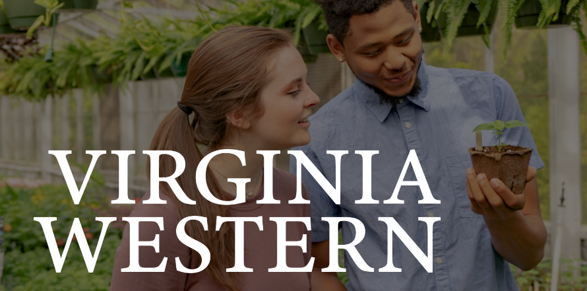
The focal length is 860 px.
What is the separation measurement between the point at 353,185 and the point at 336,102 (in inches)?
6.8

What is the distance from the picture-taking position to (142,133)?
1075cm

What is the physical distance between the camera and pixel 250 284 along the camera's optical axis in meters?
1.22

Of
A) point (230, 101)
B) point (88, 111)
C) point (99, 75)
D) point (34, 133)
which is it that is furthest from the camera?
point (34, 133)

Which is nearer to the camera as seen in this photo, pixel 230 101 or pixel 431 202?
pixel 230 101

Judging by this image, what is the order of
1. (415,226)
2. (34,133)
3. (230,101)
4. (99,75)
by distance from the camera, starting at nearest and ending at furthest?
(230,101), (415,226), (99,75), (34,133)

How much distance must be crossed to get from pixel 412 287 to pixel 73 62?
410cm

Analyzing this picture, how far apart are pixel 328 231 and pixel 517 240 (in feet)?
1.08

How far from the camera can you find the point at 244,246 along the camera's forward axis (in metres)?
1.24

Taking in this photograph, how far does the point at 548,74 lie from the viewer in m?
5.41

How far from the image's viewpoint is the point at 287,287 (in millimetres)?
1272

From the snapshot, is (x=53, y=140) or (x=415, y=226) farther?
(x=53, y=140)

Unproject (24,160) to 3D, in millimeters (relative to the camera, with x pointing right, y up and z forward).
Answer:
(-5011, -276, 15727)

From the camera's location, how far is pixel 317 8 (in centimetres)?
311

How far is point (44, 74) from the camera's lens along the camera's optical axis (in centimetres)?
574

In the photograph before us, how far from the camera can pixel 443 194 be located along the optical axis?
1.56 metres

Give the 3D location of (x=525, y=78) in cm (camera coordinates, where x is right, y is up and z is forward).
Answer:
(146, 42, 557)

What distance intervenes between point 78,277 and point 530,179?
3058 mm

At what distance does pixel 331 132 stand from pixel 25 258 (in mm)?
3327

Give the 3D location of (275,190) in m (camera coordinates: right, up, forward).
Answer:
(-0.03, -0.07, 1.36)

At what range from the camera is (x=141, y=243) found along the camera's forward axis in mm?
1150

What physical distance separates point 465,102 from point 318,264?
1.33 ft

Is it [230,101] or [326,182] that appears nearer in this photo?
[230,101]
